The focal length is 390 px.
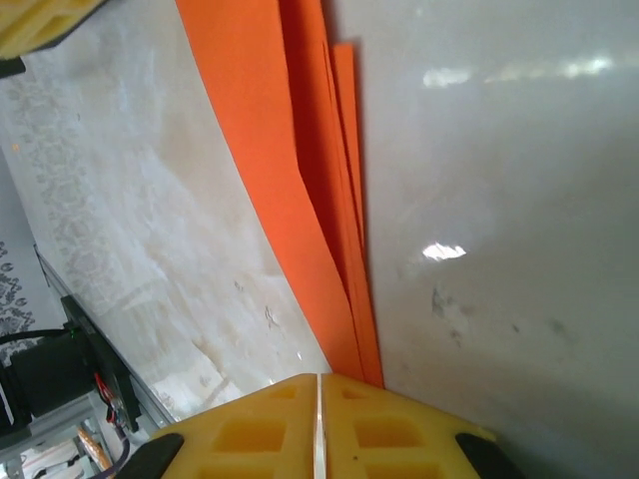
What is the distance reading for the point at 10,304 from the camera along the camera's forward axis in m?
0.586

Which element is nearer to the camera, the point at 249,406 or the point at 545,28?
the point at 545,28

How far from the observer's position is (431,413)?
0.070m

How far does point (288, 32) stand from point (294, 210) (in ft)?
0.107

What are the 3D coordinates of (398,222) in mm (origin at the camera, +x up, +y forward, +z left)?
(4, 64, -13)

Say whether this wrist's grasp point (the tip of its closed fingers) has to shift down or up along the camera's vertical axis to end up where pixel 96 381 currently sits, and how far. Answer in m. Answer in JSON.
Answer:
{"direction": "down", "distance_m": 0.092}

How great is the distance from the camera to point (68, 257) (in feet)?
1.149

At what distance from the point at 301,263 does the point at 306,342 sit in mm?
23

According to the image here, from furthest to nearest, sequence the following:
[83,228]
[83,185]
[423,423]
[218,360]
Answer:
[83,228] → [83,185] → [218,360] → [423,423]

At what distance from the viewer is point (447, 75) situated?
0.051 m

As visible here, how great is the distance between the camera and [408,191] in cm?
6.1

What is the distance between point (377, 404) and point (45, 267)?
61.7 centimetres

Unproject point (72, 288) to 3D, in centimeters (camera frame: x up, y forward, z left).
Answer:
(-4.6, 39.5, 25.1)

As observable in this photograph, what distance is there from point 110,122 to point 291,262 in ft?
0.371

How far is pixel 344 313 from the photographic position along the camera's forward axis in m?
0.080

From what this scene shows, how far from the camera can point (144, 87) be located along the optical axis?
0.120m

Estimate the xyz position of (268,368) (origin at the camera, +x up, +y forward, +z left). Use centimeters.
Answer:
(-3.7, 11.6, 1.5)

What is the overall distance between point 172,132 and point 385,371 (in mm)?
89

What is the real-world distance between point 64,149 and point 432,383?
247 mm

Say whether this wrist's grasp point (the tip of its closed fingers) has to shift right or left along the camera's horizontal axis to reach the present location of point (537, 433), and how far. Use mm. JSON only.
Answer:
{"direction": "right", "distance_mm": 32}

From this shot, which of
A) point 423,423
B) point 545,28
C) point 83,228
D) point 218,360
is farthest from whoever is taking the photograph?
point 83,228

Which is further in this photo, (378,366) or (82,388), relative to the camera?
(82,388)

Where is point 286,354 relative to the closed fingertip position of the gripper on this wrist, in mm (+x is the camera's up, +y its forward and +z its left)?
(5, 12, 10)

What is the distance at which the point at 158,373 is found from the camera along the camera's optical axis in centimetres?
22.6

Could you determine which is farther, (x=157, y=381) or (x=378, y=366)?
(x=157, y=381)

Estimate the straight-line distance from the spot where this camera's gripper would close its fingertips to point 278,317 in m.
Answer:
0.022

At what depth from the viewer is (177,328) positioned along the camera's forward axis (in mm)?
171
